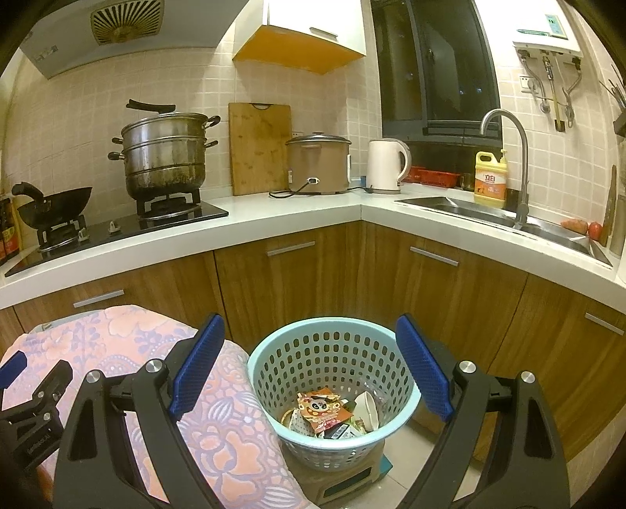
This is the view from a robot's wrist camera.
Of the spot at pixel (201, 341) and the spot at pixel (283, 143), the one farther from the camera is the spot at pixel (283, 143).
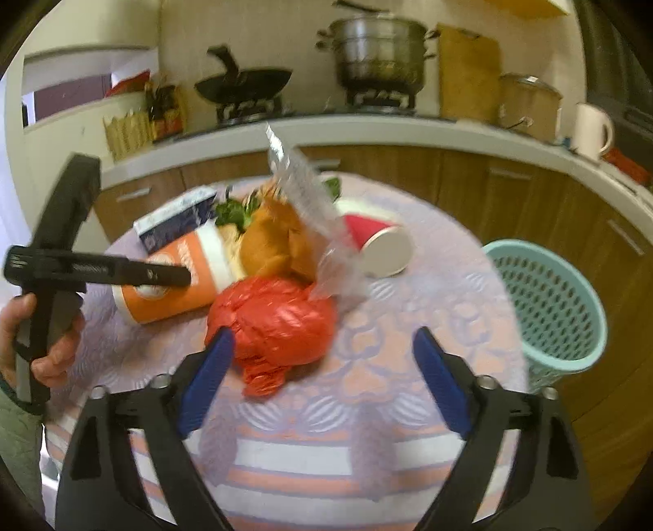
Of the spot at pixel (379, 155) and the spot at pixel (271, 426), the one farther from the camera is the spot at pixel (379, 155).
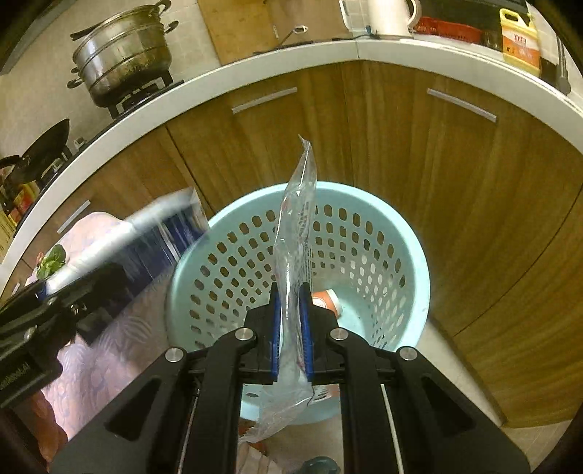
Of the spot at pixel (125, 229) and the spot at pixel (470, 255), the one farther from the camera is the spot at pixel (470, 255).
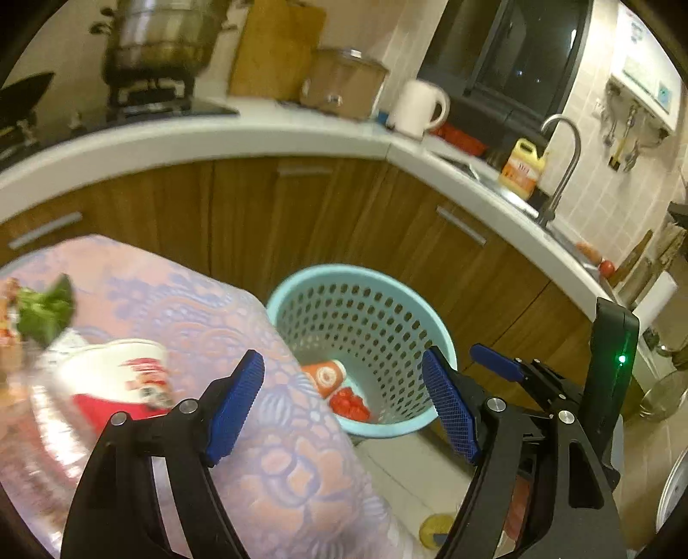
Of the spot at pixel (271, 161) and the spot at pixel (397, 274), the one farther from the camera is the spot at pixel (397, 274).
